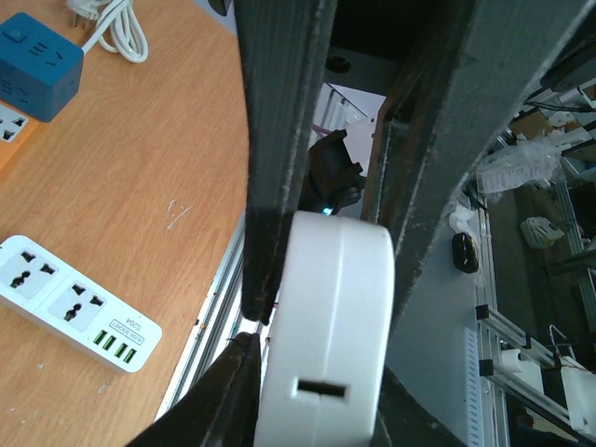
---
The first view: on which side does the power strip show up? left
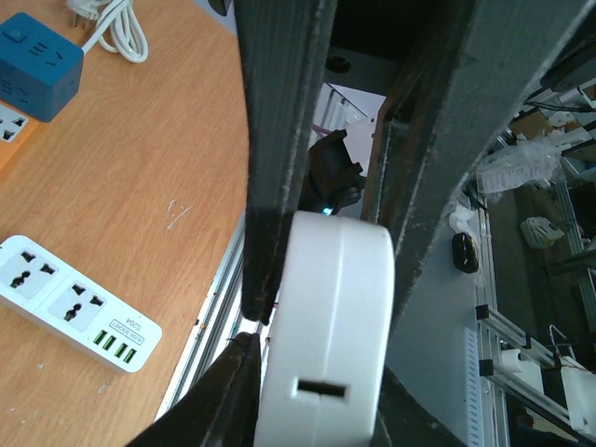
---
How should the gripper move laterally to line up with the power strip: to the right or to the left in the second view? left
